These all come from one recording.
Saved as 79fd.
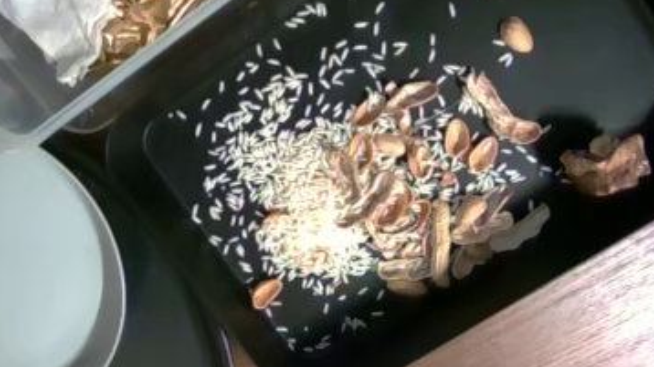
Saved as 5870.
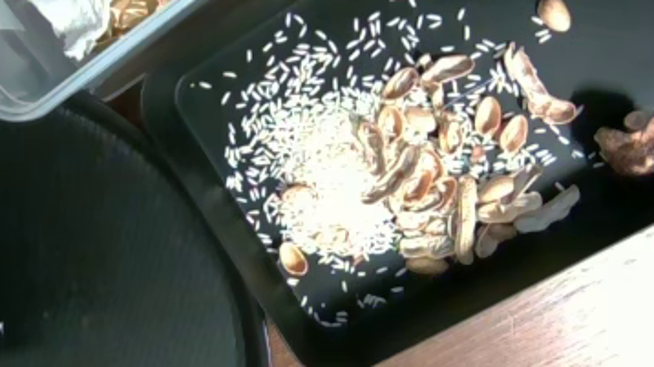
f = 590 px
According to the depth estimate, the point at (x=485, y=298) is 331 mm from the camera.
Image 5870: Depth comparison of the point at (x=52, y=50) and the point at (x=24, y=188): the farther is the point at (x=24, y=188).
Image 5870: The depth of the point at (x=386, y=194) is 332 mm.
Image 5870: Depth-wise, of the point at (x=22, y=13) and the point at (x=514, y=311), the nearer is the point at (x=22, y=13).
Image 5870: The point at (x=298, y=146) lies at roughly 326 mm from the camera.
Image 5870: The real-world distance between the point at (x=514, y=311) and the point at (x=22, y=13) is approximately 307 mm.
